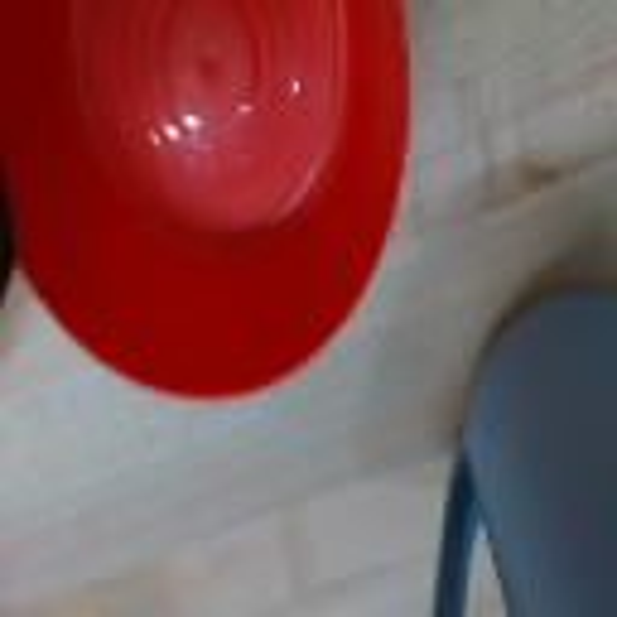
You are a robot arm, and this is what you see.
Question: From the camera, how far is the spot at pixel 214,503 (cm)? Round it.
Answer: 23 cm

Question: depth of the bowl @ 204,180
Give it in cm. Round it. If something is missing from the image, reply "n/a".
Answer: 19 cm

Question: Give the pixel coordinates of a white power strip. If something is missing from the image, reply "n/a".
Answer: n/a

